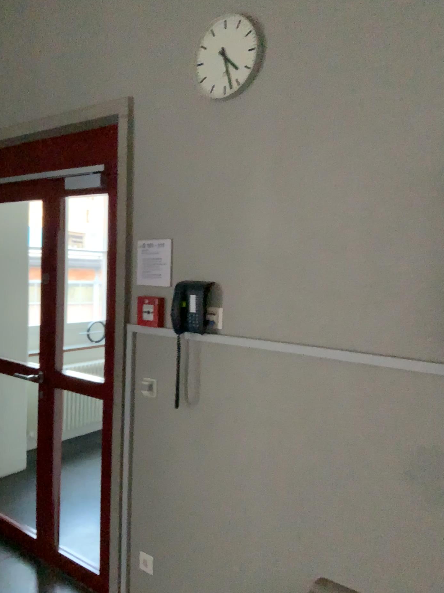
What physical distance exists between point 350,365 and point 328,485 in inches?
17.3

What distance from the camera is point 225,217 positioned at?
2.07 metres

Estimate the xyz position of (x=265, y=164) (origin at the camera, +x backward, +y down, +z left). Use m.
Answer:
(-1.94, -0.50, -0.17)

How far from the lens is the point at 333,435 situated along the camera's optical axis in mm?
1810

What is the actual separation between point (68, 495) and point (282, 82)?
3203mm

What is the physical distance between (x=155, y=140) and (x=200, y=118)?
0.27m

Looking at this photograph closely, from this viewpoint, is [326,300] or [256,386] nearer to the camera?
[326,300]

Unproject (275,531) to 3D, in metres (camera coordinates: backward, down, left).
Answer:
(-1.96, 0.89, -0.20)

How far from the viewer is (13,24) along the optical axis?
9.77 ft

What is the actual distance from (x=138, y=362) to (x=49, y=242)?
0.98 meters

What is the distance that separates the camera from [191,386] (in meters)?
2.21

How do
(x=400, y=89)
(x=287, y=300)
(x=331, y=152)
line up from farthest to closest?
(x=287, y=300) > (x=331, y=152) > (x=400, y=89)

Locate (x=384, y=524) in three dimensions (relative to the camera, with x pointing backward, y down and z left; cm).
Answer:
(-171, 75, -53)

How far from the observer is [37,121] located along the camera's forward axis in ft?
9.31

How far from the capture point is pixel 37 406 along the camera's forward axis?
116 inches

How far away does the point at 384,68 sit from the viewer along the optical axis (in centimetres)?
165

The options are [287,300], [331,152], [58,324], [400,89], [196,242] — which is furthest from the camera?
[58,324]

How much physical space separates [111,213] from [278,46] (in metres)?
1.06

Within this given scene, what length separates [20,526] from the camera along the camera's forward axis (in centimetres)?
312

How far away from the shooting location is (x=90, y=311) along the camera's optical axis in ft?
14.5

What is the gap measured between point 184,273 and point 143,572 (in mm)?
1411

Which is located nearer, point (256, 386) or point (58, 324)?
point (256, 386)

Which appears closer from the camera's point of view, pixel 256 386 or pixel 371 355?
pixel 371 355
